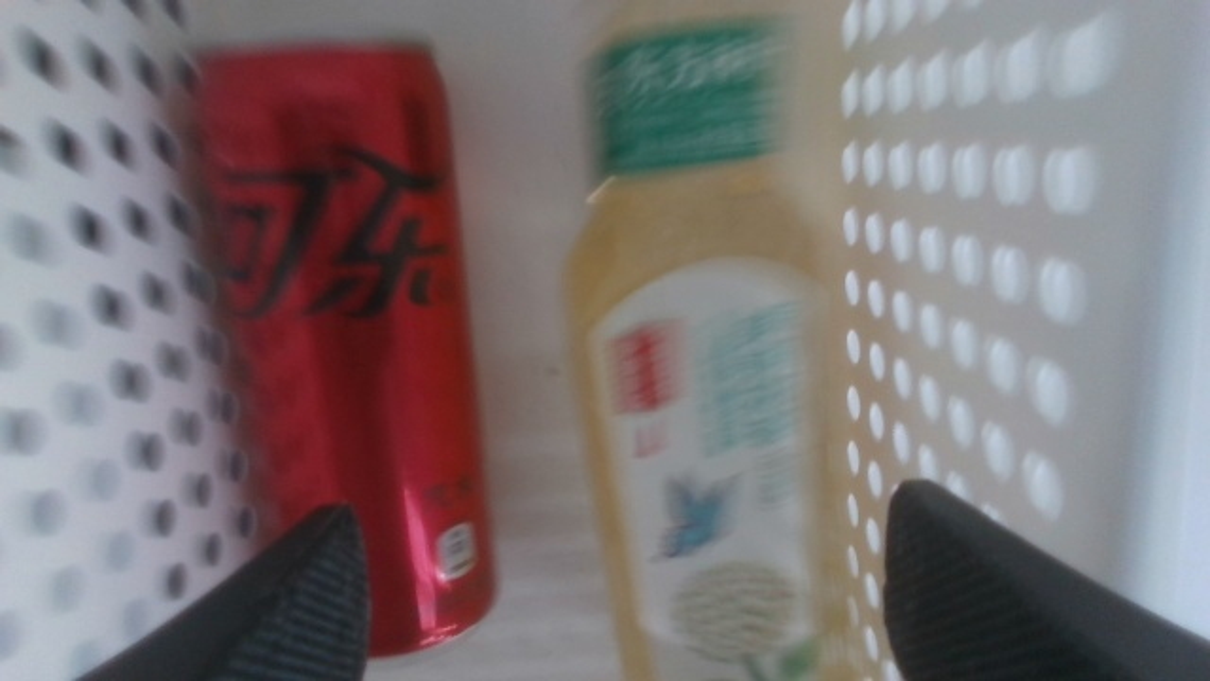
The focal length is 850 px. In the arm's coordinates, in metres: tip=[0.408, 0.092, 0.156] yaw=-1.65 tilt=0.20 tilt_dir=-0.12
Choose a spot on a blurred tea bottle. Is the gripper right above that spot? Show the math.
Blurred tea bottle: at (708, 362)
Spot straight below the gripper: (621, 419)
Error right in the image ≈ 0.019 m
Error up in the image ≈ 0.014 m
Image right, in the arm's axes = (cos(yaw), sin(yaw)) = (cos(-1.65), sin(-1.65)) = (-0.079, -0.997)
Image up, in the arm's axes = (-sin(yaw), cos(yaw)) = (0.997, -0.079)
Move = error right × image right + error up × image up = 0.019 × (-0.079, -0.997) + 0.014 × (0.997, -0.079) = (0.012, -0.020) m
Goal = tip + move = (0.408, 0.092) + (0.012, -0.020) = (0.420, 0.072) m
Length of the move = √(0.012² + (-0.020)²) = 0.023 m
Lined up (within 0.02 m)? 0.023 ≥ 0.02, so no
